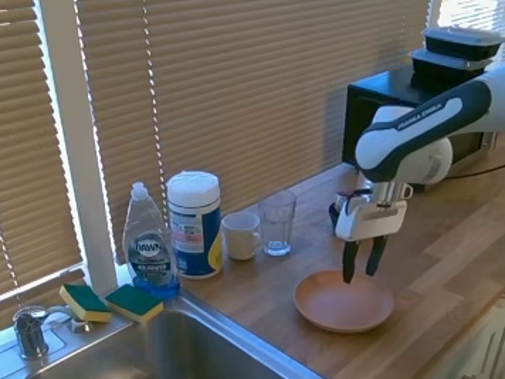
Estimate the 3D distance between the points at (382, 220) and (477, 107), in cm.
35.9
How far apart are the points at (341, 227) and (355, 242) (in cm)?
5.1
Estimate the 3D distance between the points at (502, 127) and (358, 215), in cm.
30.7
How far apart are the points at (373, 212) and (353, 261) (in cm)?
10.3
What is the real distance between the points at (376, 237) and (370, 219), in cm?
9.2
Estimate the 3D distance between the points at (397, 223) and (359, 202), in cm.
16.7
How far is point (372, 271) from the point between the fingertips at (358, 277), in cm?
4.2
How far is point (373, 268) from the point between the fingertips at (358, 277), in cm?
4.4
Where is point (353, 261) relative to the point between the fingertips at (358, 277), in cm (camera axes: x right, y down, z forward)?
-2.0, -3.4, -5.6
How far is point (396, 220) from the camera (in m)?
1.164
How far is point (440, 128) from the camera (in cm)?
84.2
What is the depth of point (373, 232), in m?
1.113
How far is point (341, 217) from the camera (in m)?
1.060
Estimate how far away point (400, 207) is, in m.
1.159
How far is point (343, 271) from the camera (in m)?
1.128
